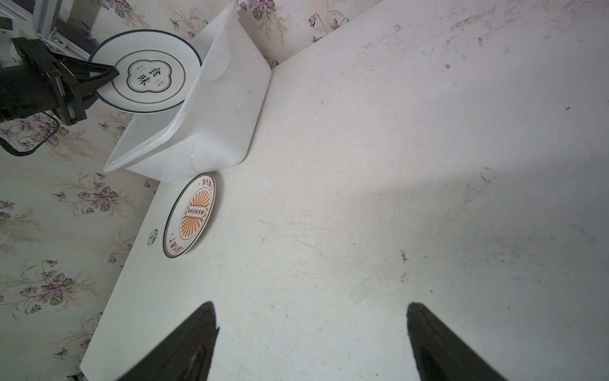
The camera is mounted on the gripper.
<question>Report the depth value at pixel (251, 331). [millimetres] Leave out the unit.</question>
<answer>284</answer>
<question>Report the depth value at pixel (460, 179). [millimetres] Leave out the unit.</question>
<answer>208</answer>
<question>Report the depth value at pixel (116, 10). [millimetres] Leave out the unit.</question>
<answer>578</answer>
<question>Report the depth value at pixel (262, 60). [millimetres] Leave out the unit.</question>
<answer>514</answer>
